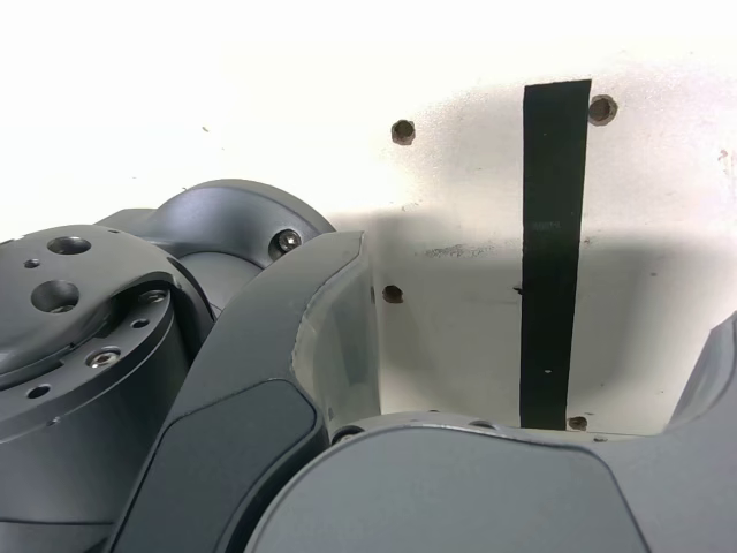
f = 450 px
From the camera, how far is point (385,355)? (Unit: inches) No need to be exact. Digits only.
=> 8
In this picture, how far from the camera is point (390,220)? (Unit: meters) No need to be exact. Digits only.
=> 0.18
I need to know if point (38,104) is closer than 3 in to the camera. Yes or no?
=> No
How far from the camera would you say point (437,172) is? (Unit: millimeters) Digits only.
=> 163
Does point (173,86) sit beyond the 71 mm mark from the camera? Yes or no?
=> Yes
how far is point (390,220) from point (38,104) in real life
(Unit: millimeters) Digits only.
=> 154
